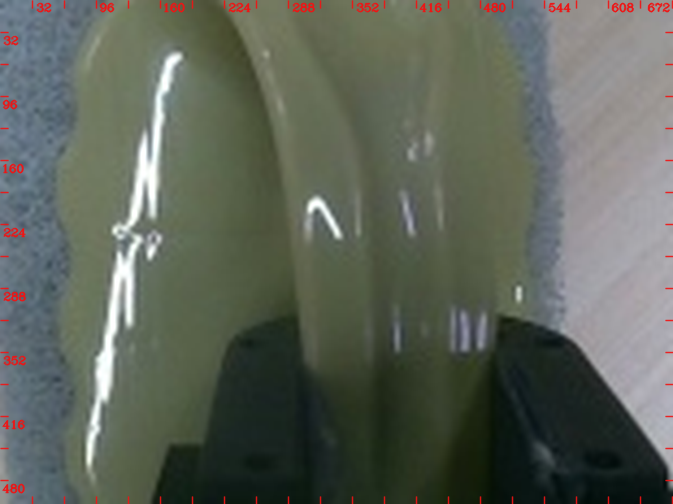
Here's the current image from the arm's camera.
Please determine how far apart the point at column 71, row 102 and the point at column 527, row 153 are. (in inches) Just about 2.1 inches.
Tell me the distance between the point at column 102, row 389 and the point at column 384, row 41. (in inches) 1.9 inches or so.
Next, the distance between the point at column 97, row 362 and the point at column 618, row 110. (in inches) Best guess: 6.1 inches.
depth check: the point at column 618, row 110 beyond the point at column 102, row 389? Yes
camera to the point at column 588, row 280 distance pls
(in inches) The depth is 8.8 inches.
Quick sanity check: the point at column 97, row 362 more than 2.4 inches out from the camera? Yes
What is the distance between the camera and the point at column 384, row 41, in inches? Close to 3.8 inches.
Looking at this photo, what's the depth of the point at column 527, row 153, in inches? Close to 4.5 inches.
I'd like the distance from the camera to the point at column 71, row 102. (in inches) Close to 4.0 inches.
